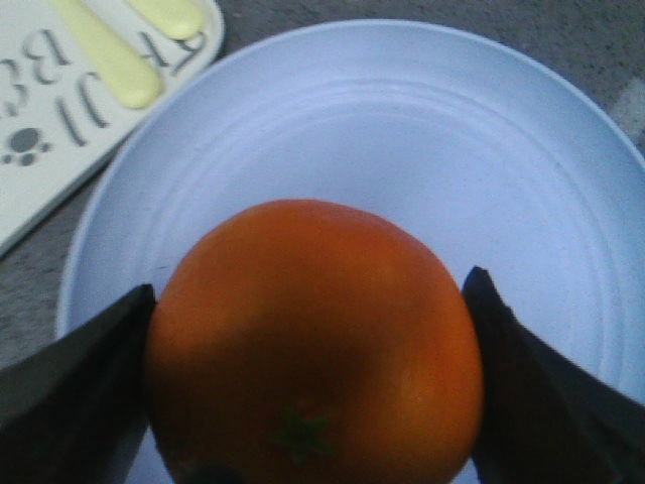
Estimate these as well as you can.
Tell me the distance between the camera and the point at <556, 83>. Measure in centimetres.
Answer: Roughly 20.4 cm.
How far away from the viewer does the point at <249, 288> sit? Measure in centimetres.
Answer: Roughly 8.8 cm.
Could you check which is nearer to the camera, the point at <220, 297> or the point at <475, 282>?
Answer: The point at <220, 297>.
